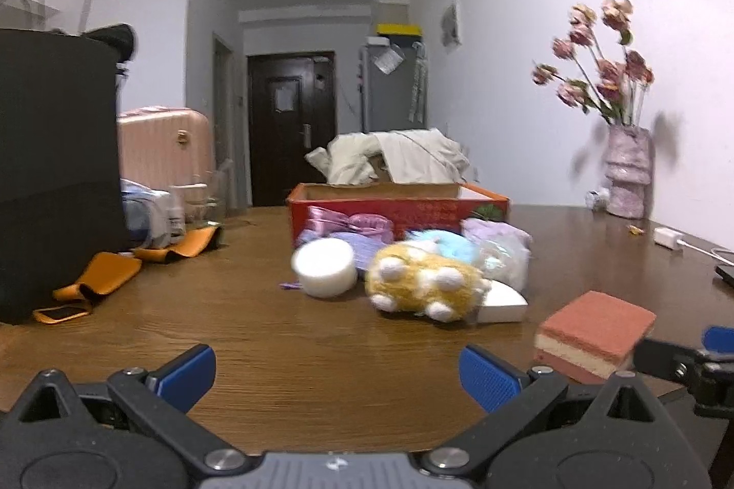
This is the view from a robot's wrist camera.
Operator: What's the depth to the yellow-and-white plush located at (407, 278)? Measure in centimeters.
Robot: 31.7
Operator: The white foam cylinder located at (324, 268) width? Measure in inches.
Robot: 2.3
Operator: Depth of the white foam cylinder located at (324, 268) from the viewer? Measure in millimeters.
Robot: 368
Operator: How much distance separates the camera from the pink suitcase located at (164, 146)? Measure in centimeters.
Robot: 70.0
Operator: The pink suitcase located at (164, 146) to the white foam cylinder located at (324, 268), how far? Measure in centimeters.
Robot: 52.9
